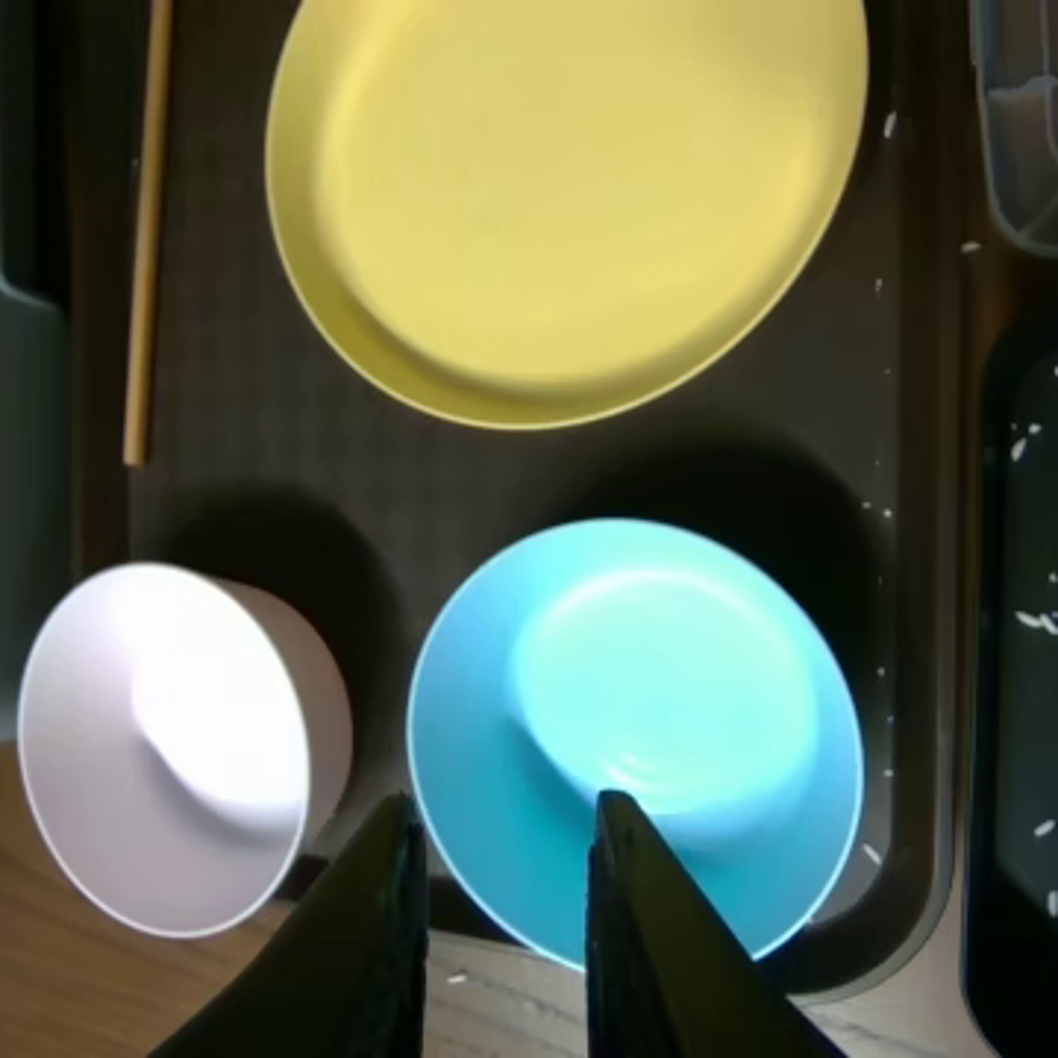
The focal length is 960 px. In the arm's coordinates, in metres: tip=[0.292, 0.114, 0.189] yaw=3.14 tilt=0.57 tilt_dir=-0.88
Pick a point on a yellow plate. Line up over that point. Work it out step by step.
Yellow plate: pixel (556, 163)
Where the gripper would land: (755, 650)
Error right in the image ~ -0.060 m
Error up in the image ~ 0.148 m
Image right, in the arm's axes = (cos(yaw), sin(yaw)) = (cos(3.14), sin(3.14)) = (-1.000, 0.002)
Image up, in the arm's axes = (-sin(yaw), cos(yaw)) = (-0.002, -1.000)
Move = error right * image right + error up * image up = -0.060 * (-1.000, 0.002) + 0.148 * (-0.002, -1.000) = (0.060, -0.148) m
Target = tip + move = (0.292, 0.114) + (0.060, -0.148) = (0.352, -0.034) m
Distance to move = sqrt(0.060**2 + (-0.148)**2) = 0.160 m
Lined up before the move (within 0.02 m)? 0.160 >= 0.02, so no
